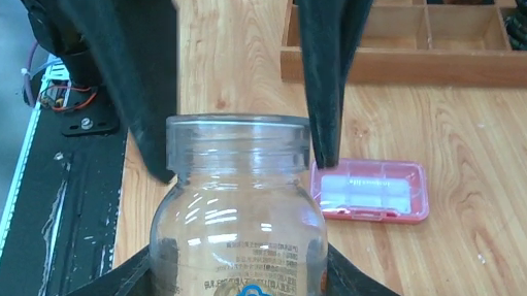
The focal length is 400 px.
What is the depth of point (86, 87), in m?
0.51
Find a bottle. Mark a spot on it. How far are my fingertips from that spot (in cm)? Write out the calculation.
Where the fingertips would meet: at (242, 249), depth ≈ 14.9 cm
Bottle: at (238, 234), depth ≈ 9.4 cm
Forward = object depth − fingertip depth = 9.4 − 14.9 = -5.5 cm
Right of the fingertips ≈ 0.1 cm
Down from the fingertips ≈ -1.1 cm
Distance = √(forward² + right² + down²) = √((-5.5)² + 0.1² + (-1.1)²) = 5.6 cm
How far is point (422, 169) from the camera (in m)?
0.41
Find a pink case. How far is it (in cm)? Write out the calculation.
Location: (362, 189)
Opposite edges: (311, 188), (427, 193)
Size in the image = √((427 − 311)² + (193 − 188)²) = 116 px
Actual size ≈ 11.4 cm
Distance from the camera = focal length × actual size / size in the image = 400 × 11.4 / 116 = 39.3 cm
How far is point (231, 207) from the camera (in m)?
0.10
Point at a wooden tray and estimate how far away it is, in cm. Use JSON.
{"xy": [390, 59], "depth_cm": 46.5}
